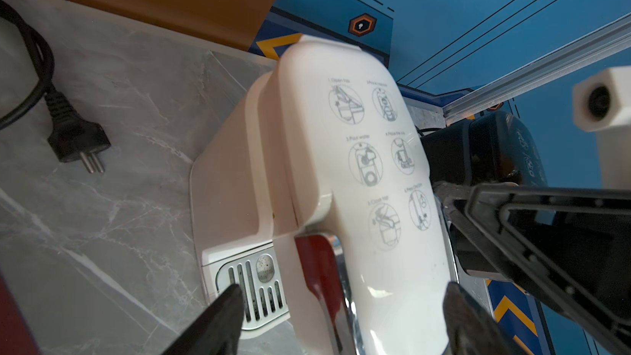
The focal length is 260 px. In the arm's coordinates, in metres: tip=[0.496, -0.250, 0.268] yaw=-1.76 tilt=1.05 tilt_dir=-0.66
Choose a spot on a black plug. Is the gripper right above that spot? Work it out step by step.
Black plug: pixel (77, 143)
Going straight down, the gripper lands at: (204, 282)
Offset right in the picture ≈ -0.126 m
Offset up in the picture ≈ 0.106 m
Picture right, in the arm's axes = (cos(yaw), sin(yaw)) = (cos(-1.76), sin(-1.76)) = (-0.188, -0.982)
Picture up, in the arm's axes = (-sin(yaw), cos(yaw)) = (0.982, -0.188)
Move = offset right × picture right + offset up × picture up = -0.126 × (-0.188, -0.982) + 0.106 × (0.982, -0.188) = (0.128, 0.104) m
Target = tip + move = (0.496, -0.250) + (0.128, 0.104) = (0.624, -0.146) m
Length of the move = √(0.128² + 0.104²) = 0.165 m
Lined up (within 0.02 m)? 0.165 ≥ 0.02, so no
